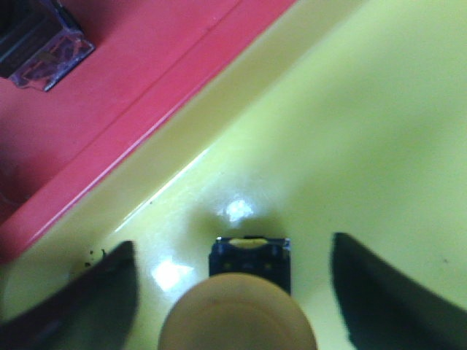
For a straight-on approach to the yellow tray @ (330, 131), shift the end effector 4.0 cm right and 3.2 cm up.
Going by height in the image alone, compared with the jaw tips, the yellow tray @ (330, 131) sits higher.
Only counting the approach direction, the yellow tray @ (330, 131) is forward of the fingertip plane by 4.9 cm.
